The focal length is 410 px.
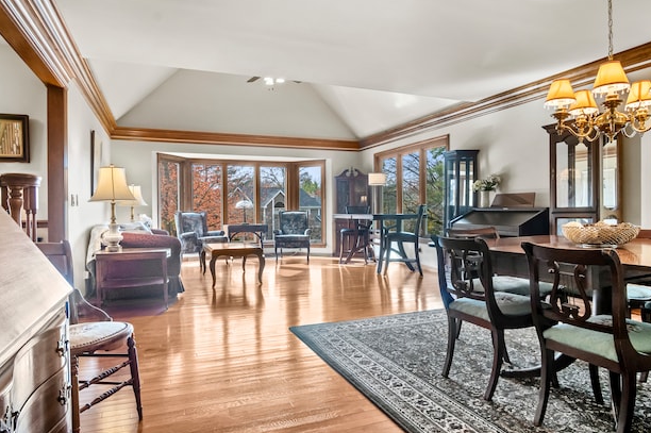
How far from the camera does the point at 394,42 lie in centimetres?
382

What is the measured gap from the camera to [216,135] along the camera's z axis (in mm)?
8270

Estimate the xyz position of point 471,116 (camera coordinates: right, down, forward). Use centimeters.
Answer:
(218, -149, 616)

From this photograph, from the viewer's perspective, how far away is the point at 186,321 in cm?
368

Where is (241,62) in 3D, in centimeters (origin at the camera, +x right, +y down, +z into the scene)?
(-89, -164, 435)

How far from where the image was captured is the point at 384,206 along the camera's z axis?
862 centimetres

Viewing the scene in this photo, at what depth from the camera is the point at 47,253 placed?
6.82 ft

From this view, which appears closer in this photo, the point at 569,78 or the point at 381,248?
the point at 569,78

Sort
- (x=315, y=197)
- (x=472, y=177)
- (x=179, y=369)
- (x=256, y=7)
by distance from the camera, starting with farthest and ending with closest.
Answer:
(x=315, y=197), (x=472, y=177), (x=256, y=7), (x=179, y=369)

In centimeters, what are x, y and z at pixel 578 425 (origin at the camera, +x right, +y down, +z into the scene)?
(113, 93, 184)

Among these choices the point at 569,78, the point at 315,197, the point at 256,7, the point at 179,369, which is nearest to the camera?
the point at 179,369

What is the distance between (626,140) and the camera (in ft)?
13.7

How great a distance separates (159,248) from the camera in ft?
15.0

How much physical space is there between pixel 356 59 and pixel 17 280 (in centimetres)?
385

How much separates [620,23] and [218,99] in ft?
21.6

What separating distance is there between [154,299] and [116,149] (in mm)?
4161

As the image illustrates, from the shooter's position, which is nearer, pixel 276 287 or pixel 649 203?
pixel 649 203

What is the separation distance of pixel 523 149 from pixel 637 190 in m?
1.46

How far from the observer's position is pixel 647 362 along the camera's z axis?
1.57 metres

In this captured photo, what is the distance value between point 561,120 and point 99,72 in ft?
16.1

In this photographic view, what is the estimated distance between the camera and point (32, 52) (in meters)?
3.03

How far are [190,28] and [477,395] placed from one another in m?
3.48

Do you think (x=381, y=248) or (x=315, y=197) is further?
(x=315, y=197)
